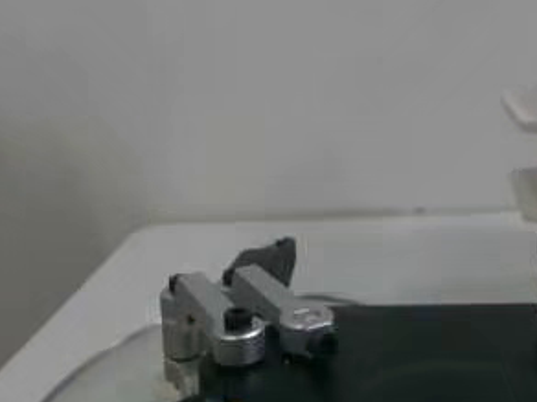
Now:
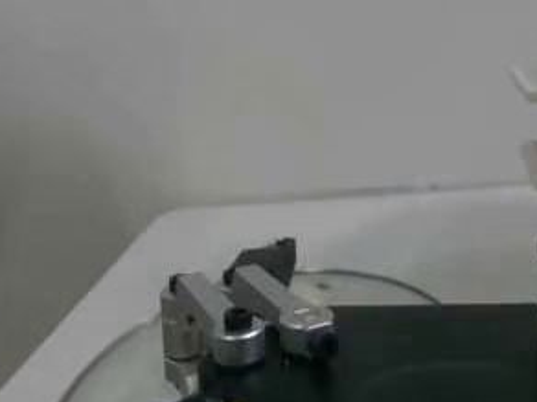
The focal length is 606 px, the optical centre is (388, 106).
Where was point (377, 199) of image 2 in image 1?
[362, 220]
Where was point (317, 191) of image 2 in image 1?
[301, 211]
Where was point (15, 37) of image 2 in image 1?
out of view
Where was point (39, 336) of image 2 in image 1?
[7, 351]
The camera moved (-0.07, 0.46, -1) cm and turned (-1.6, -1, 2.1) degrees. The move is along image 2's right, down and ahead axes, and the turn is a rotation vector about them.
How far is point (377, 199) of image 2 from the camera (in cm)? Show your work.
Match in image 1: (362, 220)
Lens distortion: small
With the camera's turn undone = (362, 220) rotated by (1.6, 1, -2.1) degrees = (377, 203)
Disparity in y = 203 - 199 = 4 px, too small to triangulate
Depth ≈ 70.3 cm
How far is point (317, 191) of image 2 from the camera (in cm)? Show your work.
Match in image 1: (301, 211)
Lens distortion: small
With the camera's turn undone = (301, 211) rotated by (1.6, 1, -2.1) degrees = (316, 196)
Disparity in y = 196 - 191 = 5 px, too small to triangulate
Depth ≈ 72.7 cm
